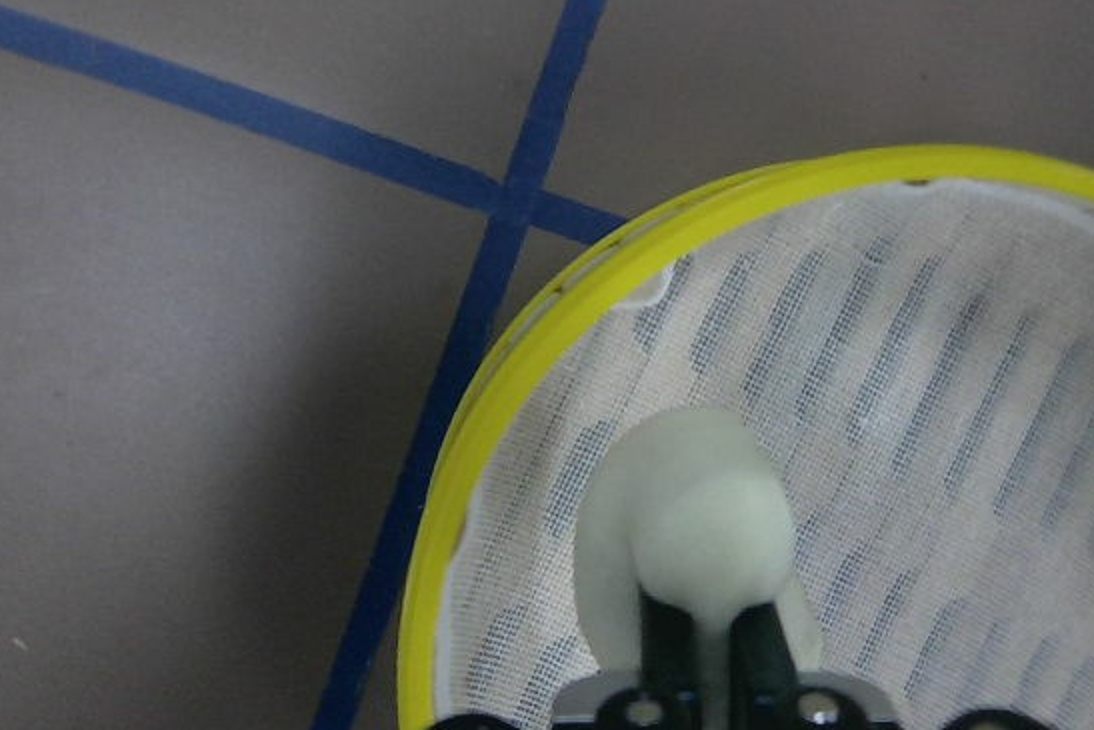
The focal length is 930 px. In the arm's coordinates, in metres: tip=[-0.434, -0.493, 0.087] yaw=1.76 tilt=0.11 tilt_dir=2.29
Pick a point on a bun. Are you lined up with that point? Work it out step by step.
Bun: pixel (697, 519)
Where the gripper would land: (645, 501)
Offset right in the picture ≈ -0.003 m
Offset up in the picture ≈ 0.023 m
Picture right, in the arm's axes = (cos(yaw), sin(yaw)) = (cos(1.76), sin(1.76)) = (-0.188, 0.982)
Picture up, in the arm's axes = (-sin(yaw), cos(yaw)) = (-0.982, -0.188)
Move = offset right × picture right + offset up × picture up = -0.003 × (-0.188, 0.982) + 0.023 × (-0.982, -0.188) = (-0.022, -0.007) m
Goal = tip + move = (-0.434, -0.493) + (-0.022, -0.007) = (-0.456, -0.500) m
Distance to move = √((-0.022)² + (-0.007)²) = 0.023 m
Lined up (within 0.02 m)? 0.023 ≥ 0.02, so no
